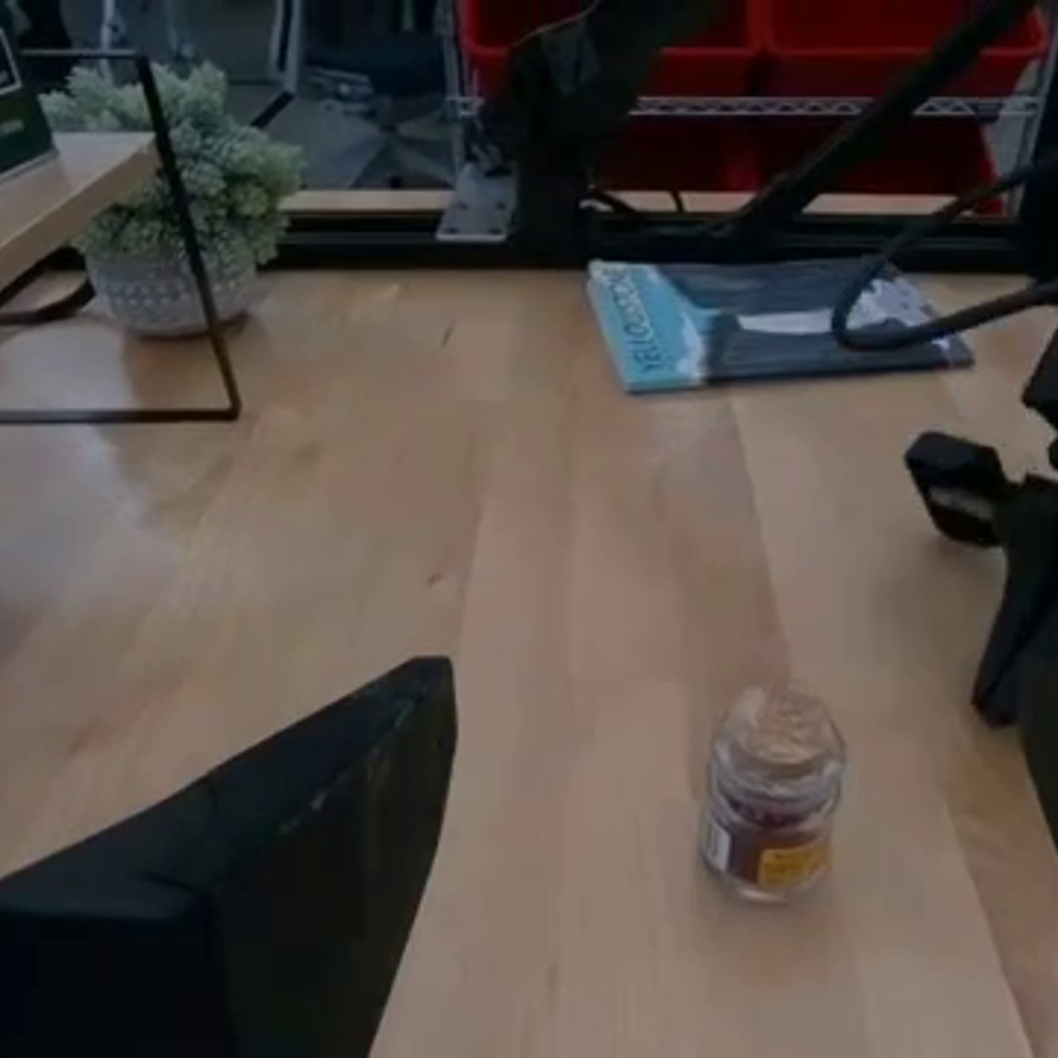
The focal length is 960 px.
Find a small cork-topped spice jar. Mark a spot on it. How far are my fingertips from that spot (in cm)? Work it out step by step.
Where the fingertips would meet: pixel (744, 706), depth ≈ 11.0 cm
Small cork-topped spice jar: pixel (777, 759), depth ≈ 25.5 cm
Ahead = object depth - fingertip depth = 25.5 - 11.0 = 14.5 cm
Right of the fingertips ≈ 2.2 cm
Down from the fingertips ≈ 4.0 cm
Distance = sqrt(ahead^2 + right^2 + down^2) = sqrt(14.5^2 + 2.2^2 + 4.0^2) = 15.2 cm
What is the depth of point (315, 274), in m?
0.66
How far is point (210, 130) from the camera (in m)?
0.54
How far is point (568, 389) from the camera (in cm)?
53.9
